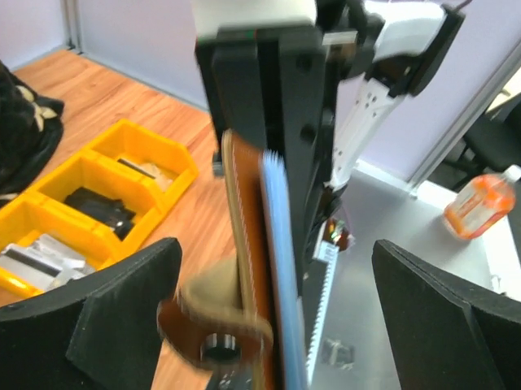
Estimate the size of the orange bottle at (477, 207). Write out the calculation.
Real span ≈ 20.6 cm
Opposite edges: (453, 232), (518, 167)
Span in pixels = √((518 − 453)² + (232 − 167)²) = 92 px
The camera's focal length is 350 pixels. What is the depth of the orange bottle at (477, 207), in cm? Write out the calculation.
Depth = focal length × real span / span in pixels = 350 × 20.6 / 92 = 78.4 cm
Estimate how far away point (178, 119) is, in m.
0.86
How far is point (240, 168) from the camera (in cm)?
11.7
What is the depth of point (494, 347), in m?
0.07
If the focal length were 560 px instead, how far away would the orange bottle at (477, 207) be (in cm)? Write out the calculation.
Depth = focal length × real span / span in pixels = 560 × 20.6 / 92 = 125.4 cm
